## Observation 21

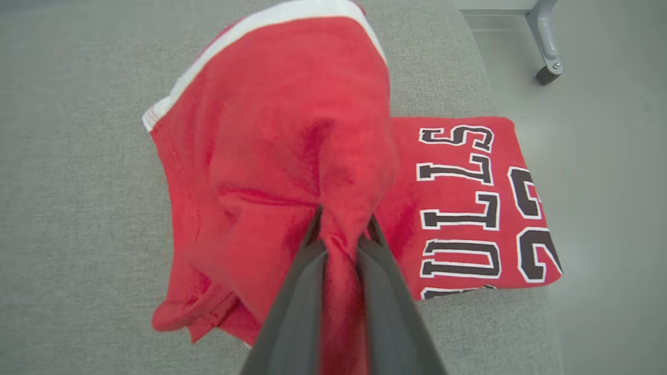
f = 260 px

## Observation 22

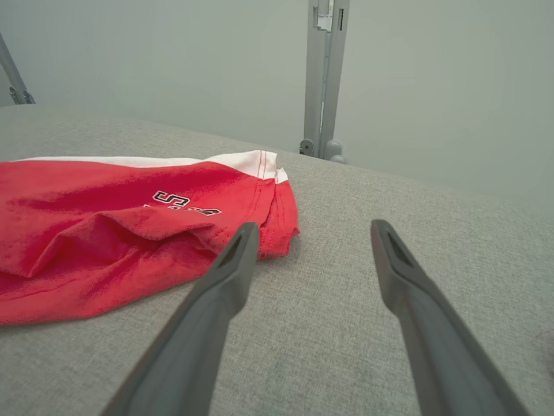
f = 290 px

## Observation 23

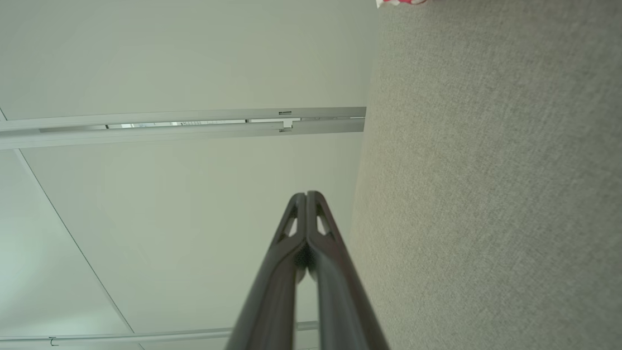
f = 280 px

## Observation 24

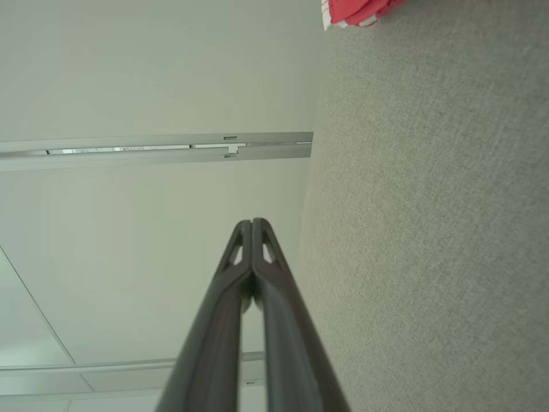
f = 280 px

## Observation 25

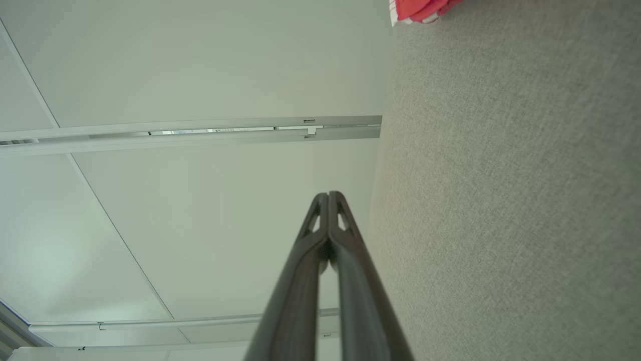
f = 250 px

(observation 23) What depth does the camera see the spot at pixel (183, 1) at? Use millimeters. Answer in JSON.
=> {"answer_mm": 561}
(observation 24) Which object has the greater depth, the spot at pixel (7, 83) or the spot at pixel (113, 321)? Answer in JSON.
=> {"answer": "spot at pixel (113, 321)"}
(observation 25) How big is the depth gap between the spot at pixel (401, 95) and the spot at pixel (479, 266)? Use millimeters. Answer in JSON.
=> {"answer_mm": 125}
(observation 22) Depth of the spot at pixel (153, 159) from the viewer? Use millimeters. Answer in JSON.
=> {"answer_mm": 264}
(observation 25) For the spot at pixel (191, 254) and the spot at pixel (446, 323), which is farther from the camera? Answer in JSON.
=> {"answer": "spot at pixel (191, 254)"}
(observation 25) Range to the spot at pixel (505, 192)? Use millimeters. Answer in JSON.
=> {"answer_mm": 158}
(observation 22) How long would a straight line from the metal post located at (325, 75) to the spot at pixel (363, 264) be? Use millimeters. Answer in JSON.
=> {"answer_mm": 503}
